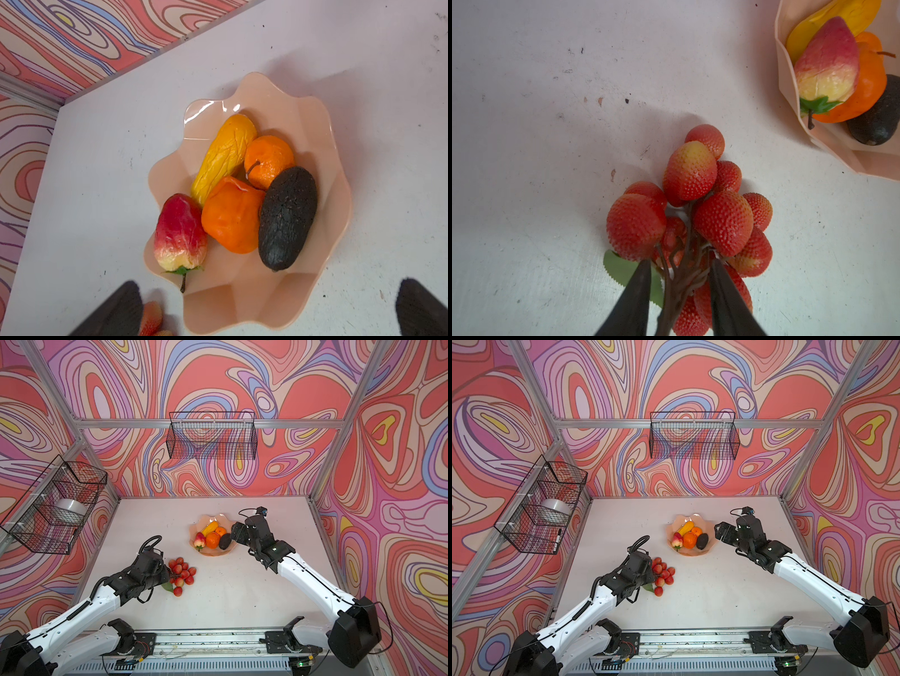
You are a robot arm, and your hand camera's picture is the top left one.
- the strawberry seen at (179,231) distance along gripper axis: 16 centimetres
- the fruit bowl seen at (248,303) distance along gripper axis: 12 centimetres
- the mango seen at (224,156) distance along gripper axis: 23 centimetres
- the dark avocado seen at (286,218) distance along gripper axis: 14 centimetres
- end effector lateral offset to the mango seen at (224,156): left 5 centimetres
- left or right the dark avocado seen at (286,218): right
